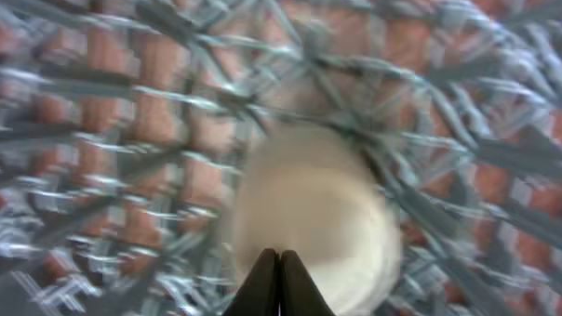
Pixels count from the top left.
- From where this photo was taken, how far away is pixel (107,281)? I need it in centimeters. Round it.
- 21 centimeters
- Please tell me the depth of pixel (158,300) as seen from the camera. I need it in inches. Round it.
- 8 inches
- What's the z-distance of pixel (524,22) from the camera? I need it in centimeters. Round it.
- 18 centimeters
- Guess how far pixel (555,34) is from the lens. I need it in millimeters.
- 175 millimeters
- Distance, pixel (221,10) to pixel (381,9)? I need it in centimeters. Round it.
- 10 centimeters
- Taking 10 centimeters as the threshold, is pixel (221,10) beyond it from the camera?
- Yes
